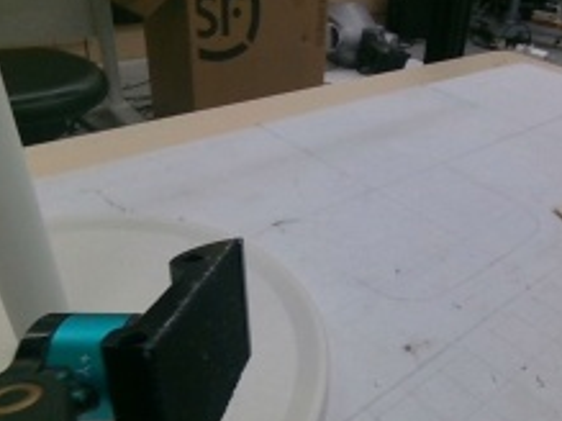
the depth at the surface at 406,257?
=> 0.314 meters.
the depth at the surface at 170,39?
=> 1.731 meters.
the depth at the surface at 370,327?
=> 0.262 meters.
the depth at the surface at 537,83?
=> 0.649 meters.
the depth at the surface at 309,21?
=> 1.868 meters.
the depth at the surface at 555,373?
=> 0.234 meters.
